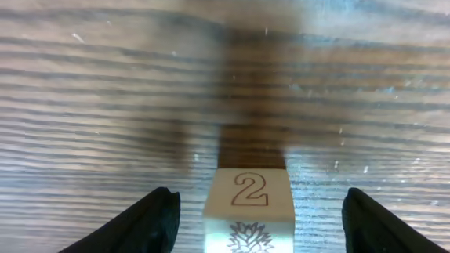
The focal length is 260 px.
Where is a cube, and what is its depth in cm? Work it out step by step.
Position in the image: (249, 207)
Opposite edges: (204, 210), (294, 210)
Size in the image = 294 − 204 = 90 px
Physical size ≈ 3.0 cm
Distance from the camera = focal length × physical size ÷ size in the image = 260 × 3.0 ÷ 90 = 8.7 cm
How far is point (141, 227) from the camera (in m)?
0.068
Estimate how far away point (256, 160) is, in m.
0.108
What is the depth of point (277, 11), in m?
0.090
